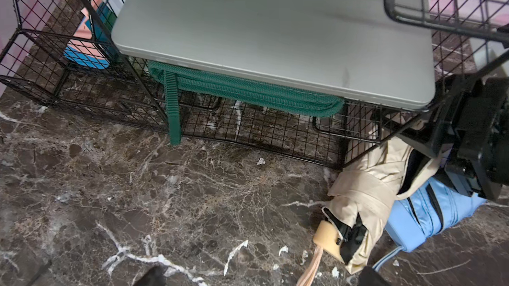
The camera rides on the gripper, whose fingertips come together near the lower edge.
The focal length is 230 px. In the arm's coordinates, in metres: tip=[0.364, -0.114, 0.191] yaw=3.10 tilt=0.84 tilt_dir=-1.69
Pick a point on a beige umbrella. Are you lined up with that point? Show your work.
Beige umbrella: pixel (370, 185)
Spot straight below the gripper: (248, 255)
Offset right in the image ≈ 0.120 m
Offset up in the image ≈ 0.062 m
Image right, in the arm's axes = (cos(yaw), sin(yaw)) = (cos(3.10), sin(3.10)) = (-0.999, 0.042)
Image up, in the arm's axes = (-sin(yaw), cos(yaw)) = (-0.042, -0.999)
Move = offset right · image right + offset up · image up = 0.120 · (-0.999, 0.042) + 0.062 · (-0.042, -0.999) = (-0.122, -0.057) m
Target = tip + move = (0.364, -0.114) + (-0.122, -0.057) = (0.242, -0.171) m
Distance to move = √((-0.122)² + (-0.057)²) = 0.135 m
Lined up (within 0.02 m)? 0.135 ≥ 0.02, so no
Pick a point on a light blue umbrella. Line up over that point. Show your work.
Light blue umbrella: pixel (431, 214)
Spot straight below the gripper: (248, 255)
Offset right in the image ≈ 0.197 m
Offset up in the image ≈ 0.037 m
Image right, in the arm's axes = (cos(yaw), sin(yaw)) = (cos(3.10), sin(3.10)) = (-0.999, 0.042)
Image up, in the arm's axes = (-sin(yaw), cos(yaw)) = (-0.042, -0.999)
Move = offset right · image right + offset up · image up = 0.197 · (-0.999, 0.042) + 0.037 · (-0.042, -0.999) = (-0.198, -0.029) m
Target = tip + move = (0.364, -0.114) + (-0.198, -0.029) = (0.166, -0.143) m
Distance to move = √((-0.198)² + (-0.029)²) = 0.200 m
Lined up before moving (within 0.02 m)? 0.200 ≥ 0.02, so no
